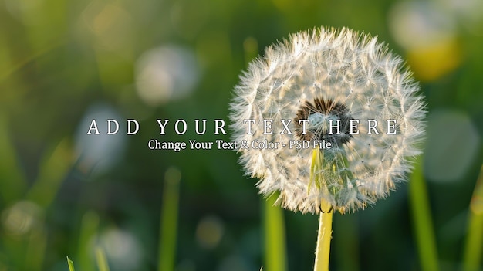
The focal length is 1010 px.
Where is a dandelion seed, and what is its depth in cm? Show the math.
Position in the image: (330, 114)
Edge pixels: (231, 111), (423, 128)
Size in pixels = √((423 - 231)² + (128 - 111)²) = 193 px
Actual size ≈ 4.6 cm
Depth = focal length × actual size / size in pixels = 1010 × 4.6 / 193 = 24.1 cm
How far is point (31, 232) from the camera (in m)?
0.340
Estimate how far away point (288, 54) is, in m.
0.248
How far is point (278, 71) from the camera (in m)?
0.247
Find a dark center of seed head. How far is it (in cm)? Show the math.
Position in the image: (324, 122)
Edge pixels: (295, 116), (349, 127)
Size in pixels = √((349 - 295)² + (127 - 116)²) = 55 px
Actual size ≈ 1.3 cm
Depth = focal length × actual size / size in pixels = 1010 × 1.3 / 55 = 23.9 cm
